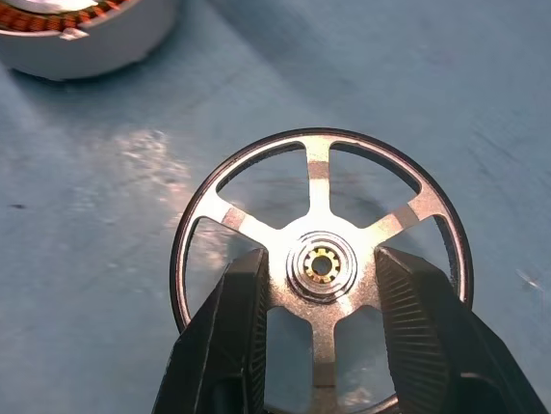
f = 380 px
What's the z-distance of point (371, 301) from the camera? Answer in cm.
around 9.3 centimeters
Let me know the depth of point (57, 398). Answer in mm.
around 124 millimeters
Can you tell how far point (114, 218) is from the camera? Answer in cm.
around 14.2 centimeters
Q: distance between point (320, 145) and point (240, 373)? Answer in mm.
around 63 millimeters
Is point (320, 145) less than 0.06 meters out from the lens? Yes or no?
no
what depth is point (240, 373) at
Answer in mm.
around 59 millimeters
